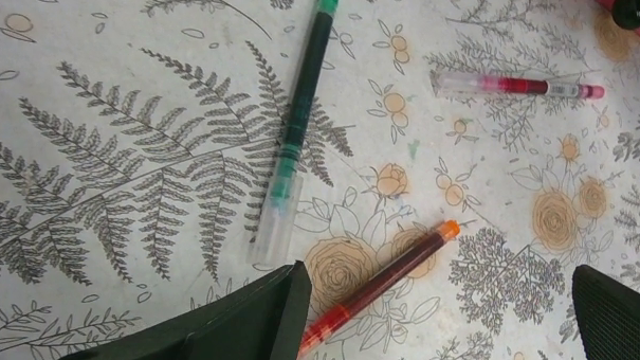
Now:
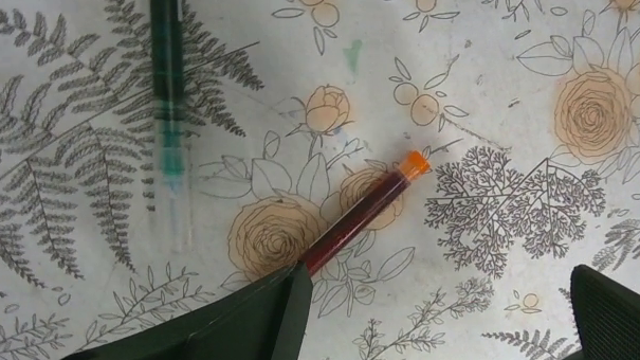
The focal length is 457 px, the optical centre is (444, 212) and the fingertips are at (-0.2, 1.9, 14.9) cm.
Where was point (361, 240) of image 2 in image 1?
[402, 285]
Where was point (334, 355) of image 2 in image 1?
out of view
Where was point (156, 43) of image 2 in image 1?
[294, 107]
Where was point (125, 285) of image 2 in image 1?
[204, 292]
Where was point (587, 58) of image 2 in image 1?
[550, 183]
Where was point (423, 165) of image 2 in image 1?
[456, 230]
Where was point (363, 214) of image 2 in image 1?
[410, 262]
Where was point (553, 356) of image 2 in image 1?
out of view
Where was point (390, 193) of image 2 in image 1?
[430, 248]
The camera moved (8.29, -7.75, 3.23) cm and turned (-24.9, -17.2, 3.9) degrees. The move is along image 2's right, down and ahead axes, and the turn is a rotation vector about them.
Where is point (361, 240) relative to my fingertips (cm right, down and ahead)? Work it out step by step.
Same point in image 1: (402, 285)
Lens distortion: small
Without the rotation = (402, 285) rotated by (24.9, 17.2, -3.9) degrees = (542, 78)
Disparity in x = 542 − 361 = 181 px
Pixels from centre = 542 − 444 = 98 px
Depth = (focal length × move right − pixels from centre × move ahead) ÷ disparity = (457 × 8.29 − 98 × 3.23) ÷ 181 = (3788.53 − 316.54) ÷ 181 = 3471.99 ÷ 181 = 19.2 cm
Right of the camera = (x − centre x) × depth ÷ focal length = (361 − 444) × 19.2 ÷ 457 = -3.5 cm
Down from the camera = (y − centre y) × depth ÷ focal length = (240 − 212) × 19.2 ÷ 457 = 1.2 cm
From the fingertips = (right, down, depth) − fingertips = (-3.5, 1.2, 19.2) − (-0.2, 1.9, 14.9) = (-3.3, -0.7, 4.3) cm
Between the fingers? no
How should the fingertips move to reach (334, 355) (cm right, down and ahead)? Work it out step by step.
Same point in image 1: out of view, so can't triangulate
Estimated depth ≈ 20.0 cm
Right of the camera = (x − centre x) × depth ÷ focal length = (334 − 444) × 20.0 ÷ 457 = -4.8 cm
Down from the camera = (y − centre y) × depth ÷ focal length = (355 − 212) × 20.0 ÷ 457 = 6.3 cm
From the fingertips = (right, down, depth) − fingertips = (-4.8, 6.3, 20.0) − (-0.2, 1.9, 14.9) = (-4.6, 4.4, 5.1) cm
Between the fingers? no
